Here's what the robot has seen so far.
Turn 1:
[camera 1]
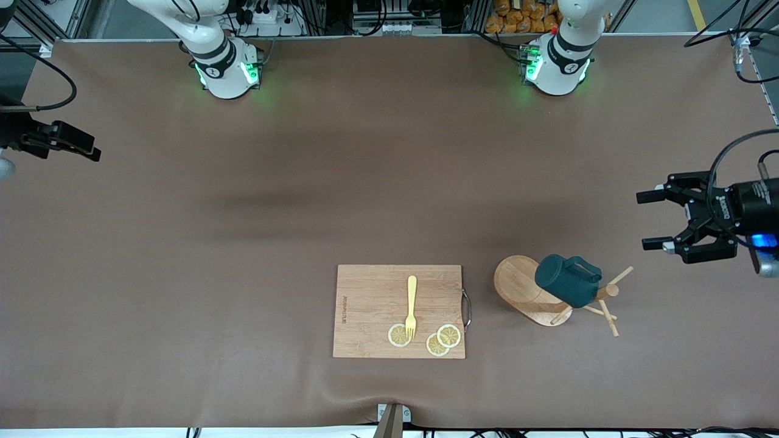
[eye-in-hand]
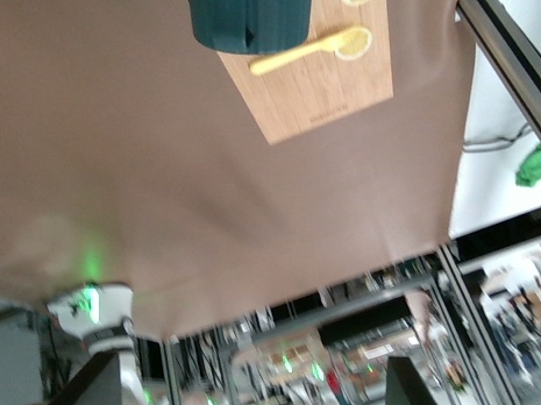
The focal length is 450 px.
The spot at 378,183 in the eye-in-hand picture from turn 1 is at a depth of 1112 millimeters.
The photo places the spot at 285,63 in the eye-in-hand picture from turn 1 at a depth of 658 millimeters.
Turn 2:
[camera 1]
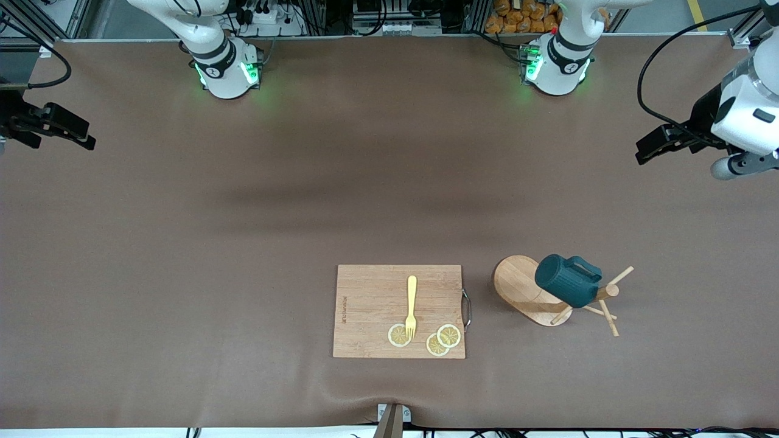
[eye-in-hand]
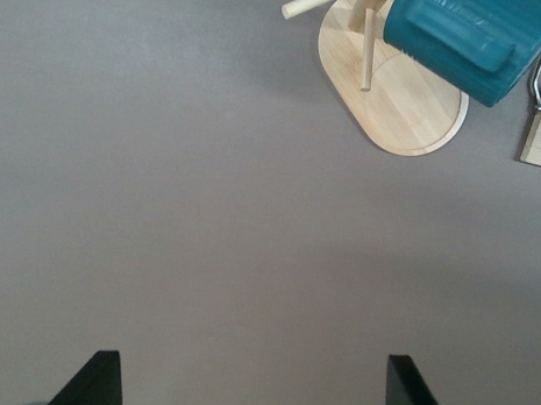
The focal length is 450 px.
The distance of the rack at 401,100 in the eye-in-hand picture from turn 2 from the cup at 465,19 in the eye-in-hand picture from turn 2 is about 273 millimeters.
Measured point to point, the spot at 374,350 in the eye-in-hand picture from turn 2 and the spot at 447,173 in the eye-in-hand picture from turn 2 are 268 millimeters apart.
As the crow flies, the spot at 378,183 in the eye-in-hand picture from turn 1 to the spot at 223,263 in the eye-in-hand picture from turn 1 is 493 millimeters.
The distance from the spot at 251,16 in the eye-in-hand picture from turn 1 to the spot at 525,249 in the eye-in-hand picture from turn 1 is 2279 millimeters.
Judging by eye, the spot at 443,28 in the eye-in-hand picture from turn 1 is 686 millimeters from the camera.
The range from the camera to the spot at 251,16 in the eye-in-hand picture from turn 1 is 253 millimeters.
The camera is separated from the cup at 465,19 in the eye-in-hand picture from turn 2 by 282 millimeters.
